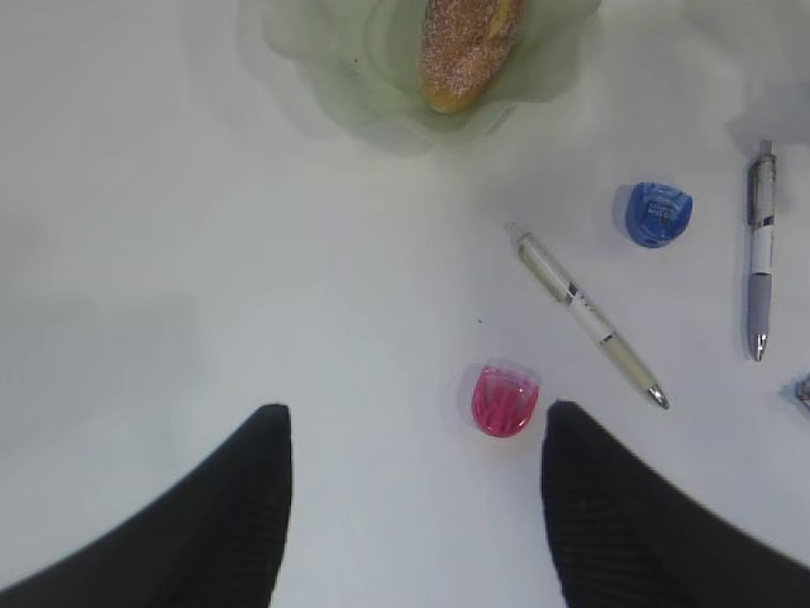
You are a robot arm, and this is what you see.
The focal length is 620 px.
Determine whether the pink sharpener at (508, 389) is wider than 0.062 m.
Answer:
No
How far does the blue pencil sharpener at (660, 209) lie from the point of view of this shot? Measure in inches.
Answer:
15.8
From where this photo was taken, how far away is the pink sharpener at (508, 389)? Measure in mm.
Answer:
384
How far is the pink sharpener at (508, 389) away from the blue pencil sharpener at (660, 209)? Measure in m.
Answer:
0.152
